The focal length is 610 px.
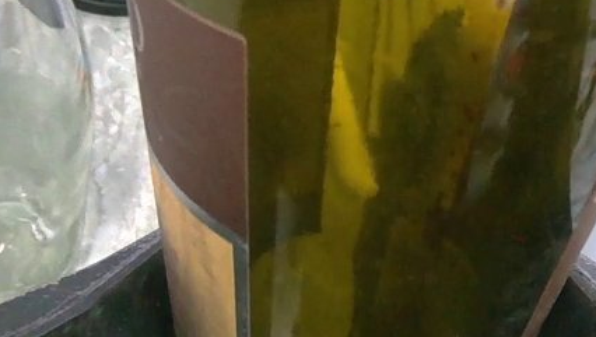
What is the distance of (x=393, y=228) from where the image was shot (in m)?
0.07

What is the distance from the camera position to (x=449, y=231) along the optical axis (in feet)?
0.23

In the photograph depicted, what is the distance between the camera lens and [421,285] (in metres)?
0.07

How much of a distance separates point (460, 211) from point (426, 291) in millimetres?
14

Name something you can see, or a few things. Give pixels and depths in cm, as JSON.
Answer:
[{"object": "bottle", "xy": [412, 105], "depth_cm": 6.0}]

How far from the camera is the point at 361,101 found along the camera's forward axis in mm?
61

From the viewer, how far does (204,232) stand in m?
0.08

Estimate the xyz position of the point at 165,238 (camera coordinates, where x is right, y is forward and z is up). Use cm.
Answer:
(-2.0, 9.7, -1.1)

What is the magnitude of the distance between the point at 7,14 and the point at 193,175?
0.19m

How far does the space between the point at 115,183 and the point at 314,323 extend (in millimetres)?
374

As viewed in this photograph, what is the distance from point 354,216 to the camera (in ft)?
0.23

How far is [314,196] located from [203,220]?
0.061 ft

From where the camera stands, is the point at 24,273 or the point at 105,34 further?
the point at 105,34

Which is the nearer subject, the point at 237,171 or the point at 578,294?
the point at 237,171

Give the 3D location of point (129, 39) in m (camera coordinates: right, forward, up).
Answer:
(-0.137, 0.525, 0.107)

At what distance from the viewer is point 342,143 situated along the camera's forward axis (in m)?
0.06

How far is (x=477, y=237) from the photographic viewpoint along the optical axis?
6.9cm

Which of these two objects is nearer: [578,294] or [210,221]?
[210,221]
